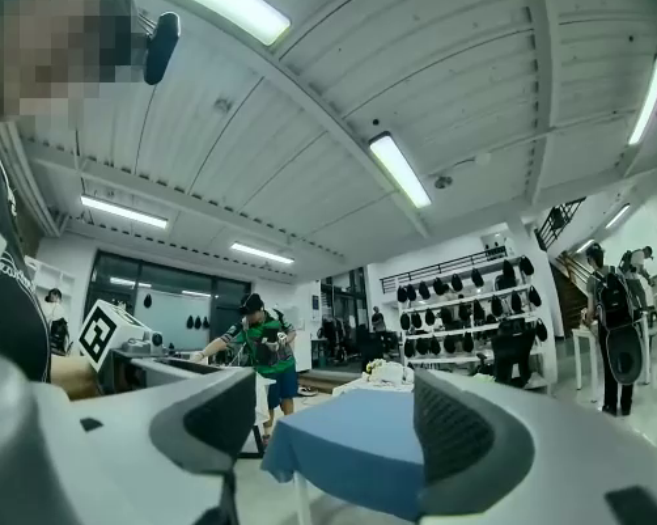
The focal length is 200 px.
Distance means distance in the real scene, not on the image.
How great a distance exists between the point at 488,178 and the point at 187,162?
12.352 ft

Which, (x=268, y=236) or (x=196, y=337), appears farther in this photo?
(x=196, y=337)

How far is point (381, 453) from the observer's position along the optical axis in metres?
0.390

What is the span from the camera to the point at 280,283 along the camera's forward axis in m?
5.417

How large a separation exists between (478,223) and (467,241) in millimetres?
5463

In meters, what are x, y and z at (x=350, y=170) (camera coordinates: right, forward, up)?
(0.246, 2.179, 1.059)

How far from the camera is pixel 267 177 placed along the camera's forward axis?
86.22 inches

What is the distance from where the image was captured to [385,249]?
414.6cm

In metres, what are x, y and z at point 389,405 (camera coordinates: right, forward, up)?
(0.282, 0.760, -0.655)

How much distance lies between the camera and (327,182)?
2.345m

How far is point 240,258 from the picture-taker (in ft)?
14.271

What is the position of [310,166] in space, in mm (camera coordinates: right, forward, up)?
(-196, 2104, 1068)

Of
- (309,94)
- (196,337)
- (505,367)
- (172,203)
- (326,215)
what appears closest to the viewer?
(309,94)

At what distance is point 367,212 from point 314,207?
2.660 ft

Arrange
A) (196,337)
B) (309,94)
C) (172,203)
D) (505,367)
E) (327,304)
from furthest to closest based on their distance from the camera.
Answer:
(327,304)
(196,337)
(172,203)
(505,367)
(309,94)

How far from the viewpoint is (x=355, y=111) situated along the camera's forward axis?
1.504 m

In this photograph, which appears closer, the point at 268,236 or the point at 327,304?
the point at 268,236

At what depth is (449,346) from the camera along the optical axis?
2317 mm

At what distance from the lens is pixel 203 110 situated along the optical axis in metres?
1.312

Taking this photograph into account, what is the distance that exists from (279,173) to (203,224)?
174.3cm

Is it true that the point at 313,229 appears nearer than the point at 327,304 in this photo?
Yes

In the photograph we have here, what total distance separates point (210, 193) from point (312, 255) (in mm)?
2541

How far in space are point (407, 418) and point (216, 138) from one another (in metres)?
2.475
